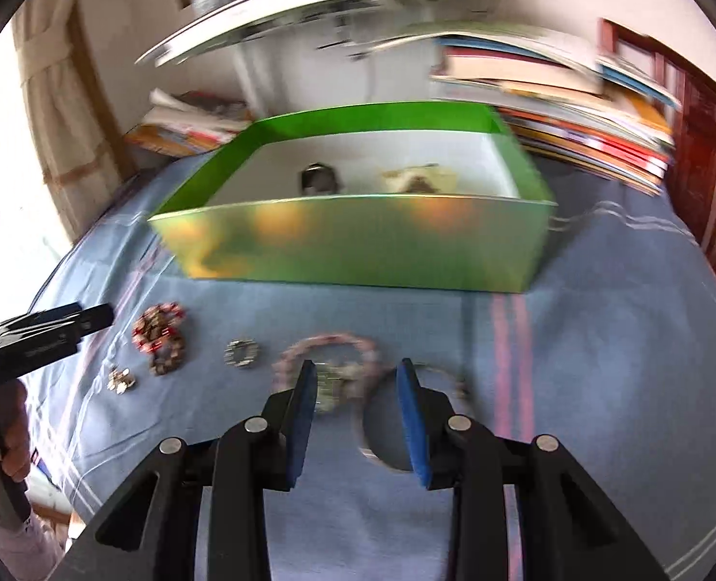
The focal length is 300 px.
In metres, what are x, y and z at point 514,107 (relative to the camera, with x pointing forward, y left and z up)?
(0.241, -0.166, 0.196)

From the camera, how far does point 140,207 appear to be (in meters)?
0.40

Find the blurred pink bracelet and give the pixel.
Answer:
[334,344]

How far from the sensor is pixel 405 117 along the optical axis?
0.925 feet

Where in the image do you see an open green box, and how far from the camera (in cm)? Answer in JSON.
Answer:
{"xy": [363, 243], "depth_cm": 17.2}

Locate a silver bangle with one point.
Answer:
[377, 454]

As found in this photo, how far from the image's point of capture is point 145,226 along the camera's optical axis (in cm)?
34.1

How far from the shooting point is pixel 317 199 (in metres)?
0.15

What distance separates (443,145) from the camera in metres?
0.29

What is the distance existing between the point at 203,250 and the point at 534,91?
345mm

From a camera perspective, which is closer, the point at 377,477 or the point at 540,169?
the point at 377,477

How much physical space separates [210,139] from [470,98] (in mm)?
453

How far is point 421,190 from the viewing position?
224mm

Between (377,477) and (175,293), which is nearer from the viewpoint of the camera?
(377,477)

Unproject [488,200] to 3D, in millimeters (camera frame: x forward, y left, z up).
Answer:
(133, -65, 45)

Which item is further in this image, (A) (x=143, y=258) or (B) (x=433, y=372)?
(A) (x=143, y=258)

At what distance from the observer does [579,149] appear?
9.96 inches

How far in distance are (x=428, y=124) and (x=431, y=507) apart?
335 millimetres

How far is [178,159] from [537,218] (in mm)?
665

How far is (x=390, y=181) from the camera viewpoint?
24.7cm

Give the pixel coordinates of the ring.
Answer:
(241,353)
